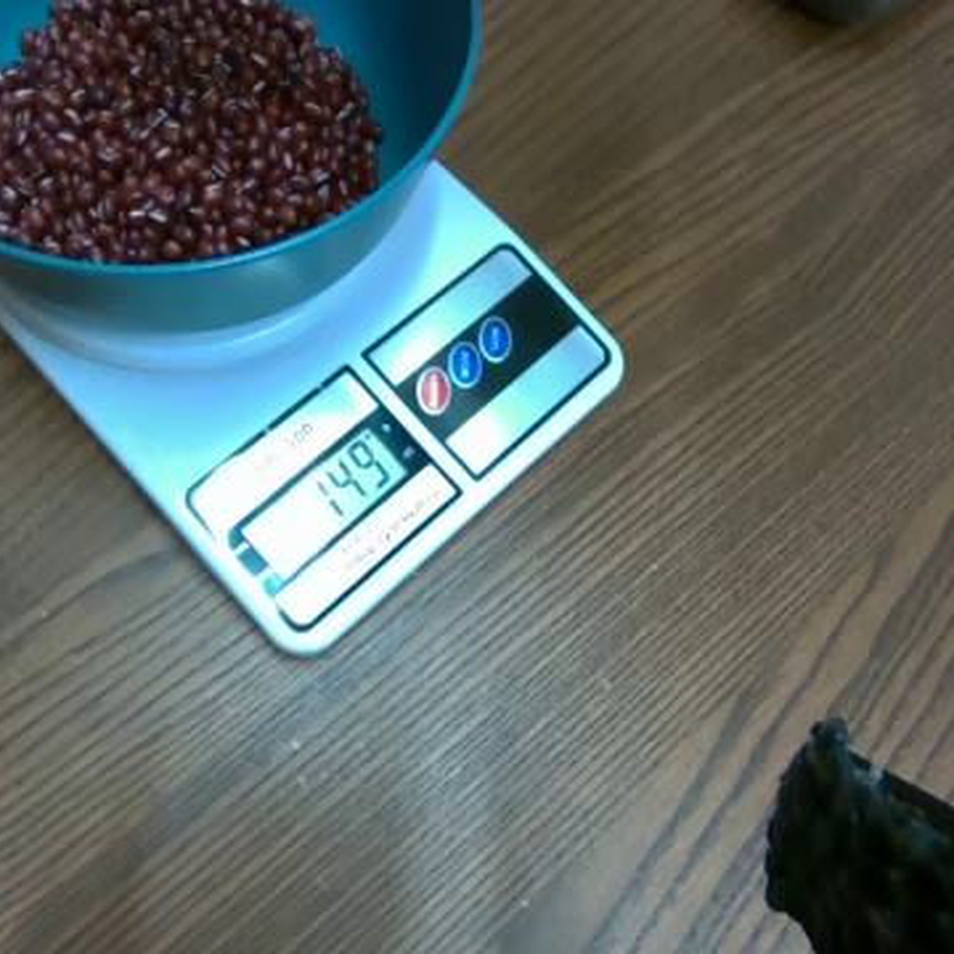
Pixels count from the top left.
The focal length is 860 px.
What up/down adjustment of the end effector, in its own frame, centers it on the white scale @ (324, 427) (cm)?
The gripper should go 3.2 cm down.

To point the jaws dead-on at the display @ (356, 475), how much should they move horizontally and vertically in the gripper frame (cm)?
It's 0.9 cm left and 4.5 cm down in the gripper's frame.

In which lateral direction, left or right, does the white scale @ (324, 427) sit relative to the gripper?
Left, judging by the image.

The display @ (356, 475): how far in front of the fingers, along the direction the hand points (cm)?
I'd say 17.1 cm.

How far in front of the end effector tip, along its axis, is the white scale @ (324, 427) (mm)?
Around 180 mm to go.

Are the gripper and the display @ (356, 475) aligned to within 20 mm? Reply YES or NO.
NO.

